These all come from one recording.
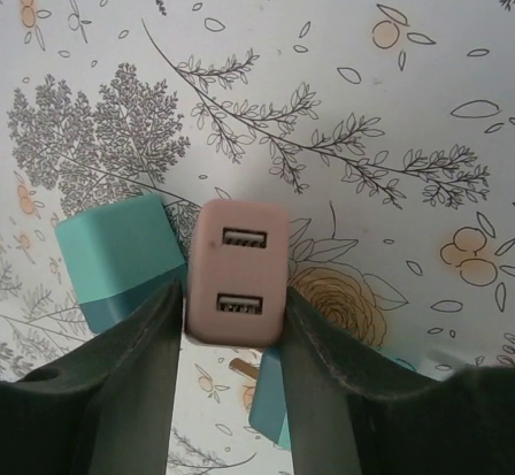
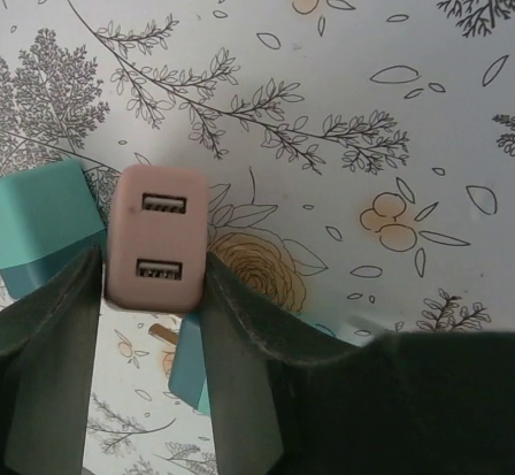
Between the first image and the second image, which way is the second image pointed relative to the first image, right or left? right
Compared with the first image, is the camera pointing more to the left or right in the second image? right
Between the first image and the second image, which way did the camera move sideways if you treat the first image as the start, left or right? right
